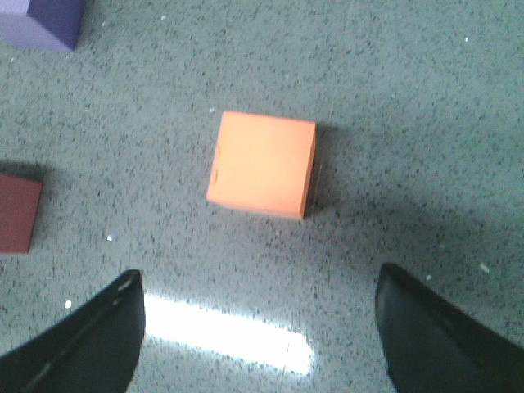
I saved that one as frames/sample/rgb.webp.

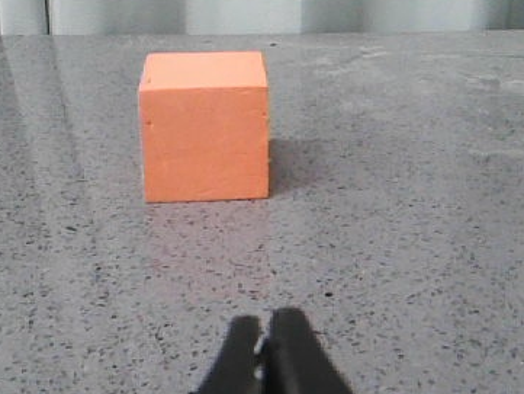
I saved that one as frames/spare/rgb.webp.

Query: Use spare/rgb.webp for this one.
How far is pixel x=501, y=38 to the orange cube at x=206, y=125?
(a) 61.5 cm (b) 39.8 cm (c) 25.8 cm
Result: b
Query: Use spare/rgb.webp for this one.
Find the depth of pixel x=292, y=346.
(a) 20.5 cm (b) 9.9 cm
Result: b
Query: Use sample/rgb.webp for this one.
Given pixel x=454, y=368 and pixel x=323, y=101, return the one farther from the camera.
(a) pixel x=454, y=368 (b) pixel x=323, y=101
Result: b
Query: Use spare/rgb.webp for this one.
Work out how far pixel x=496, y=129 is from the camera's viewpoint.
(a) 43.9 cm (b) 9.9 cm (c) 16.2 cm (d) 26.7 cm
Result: a
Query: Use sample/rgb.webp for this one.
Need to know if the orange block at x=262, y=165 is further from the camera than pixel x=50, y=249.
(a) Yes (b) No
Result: b
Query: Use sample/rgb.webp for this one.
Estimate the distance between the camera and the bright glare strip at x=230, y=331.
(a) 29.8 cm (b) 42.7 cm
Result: a
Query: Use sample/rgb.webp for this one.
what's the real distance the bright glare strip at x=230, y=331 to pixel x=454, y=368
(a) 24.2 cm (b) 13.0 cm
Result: a
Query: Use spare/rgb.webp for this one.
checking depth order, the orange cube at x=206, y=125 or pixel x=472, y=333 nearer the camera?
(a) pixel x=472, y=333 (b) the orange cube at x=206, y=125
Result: a
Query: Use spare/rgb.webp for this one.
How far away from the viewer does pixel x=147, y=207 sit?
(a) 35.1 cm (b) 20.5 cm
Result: a
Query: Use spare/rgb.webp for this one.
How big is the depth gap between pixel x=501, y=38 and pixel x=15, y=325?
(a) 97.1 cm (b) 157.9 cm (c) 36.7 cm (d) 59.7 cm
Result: c
